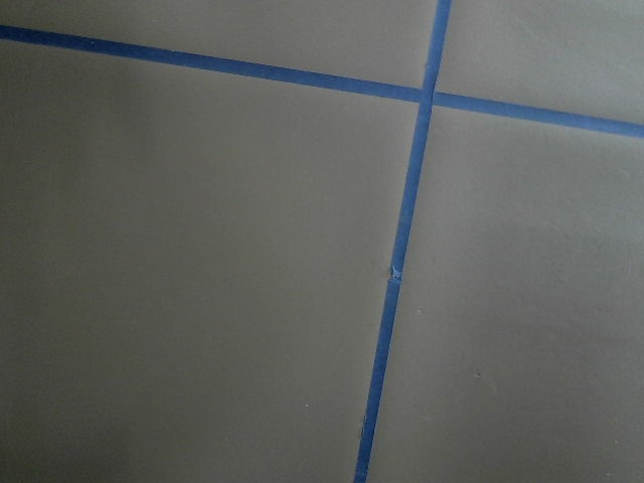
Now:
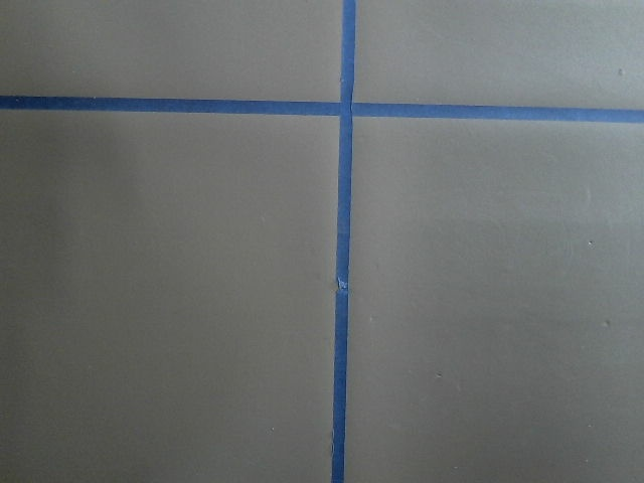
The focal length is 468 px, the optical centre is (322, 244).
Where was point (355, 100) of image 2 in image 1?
[437, 89]
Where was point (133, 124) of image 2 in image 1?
[208, 83]
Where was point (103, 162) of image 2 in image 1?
[172, 118]
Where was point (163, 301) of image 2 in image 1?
[215, 266]
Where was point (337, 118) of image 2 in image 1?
[416, 105]
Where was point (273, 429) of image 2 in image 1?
[307, 405]
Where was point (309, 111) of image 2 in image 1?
[389, 94]
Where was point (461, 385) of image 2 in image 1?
[498, 387]
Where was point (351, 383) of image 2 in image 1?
[390, 371]
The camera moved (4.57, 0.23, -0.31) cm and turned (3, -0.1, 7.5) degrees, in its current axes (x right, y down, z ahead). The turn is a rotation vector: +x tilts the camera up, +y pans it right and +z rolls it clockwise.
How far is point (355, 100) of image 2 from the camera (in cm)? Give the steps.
Match in image 1: (437, 89)
Lens distortion: small
Corrected for the turn = (437, 89) rotated by (-3, 0.1, -7.5) degrees = (417, 102)
Disparity in x = 417 - 355 = 62 px
Pixels from centre = 417 - 322 = 95 px
Depth = (focal length · move right - pixels from centre · move ahead) / disparity = (468 · 4.57 - 95 · (-0.31)) / 62 = (2138.76 - (-29.45)) / 62 = 2168.21 / 62 = 35.0 cm
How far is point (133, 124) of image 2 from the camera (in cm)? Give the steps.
Match in image 1: (208, 83)
Lens distortion: small
Corrected for the turn = (208, 83) rotated by (-3, 0.1, -7.5) degrees = (192, 126)
Disparity in x = 192 - 133 = 59 px
Pixels from centre = 192 - 322 = -130 px
Depth = (focal length · move right - pixels from centre · move ahead) / disparity = (468 · 4.57 - (-130) · (-0.31)) / 59 = (2138.76 - 40.3) / 59 = 2098.46 / 59 = 35.6 cm
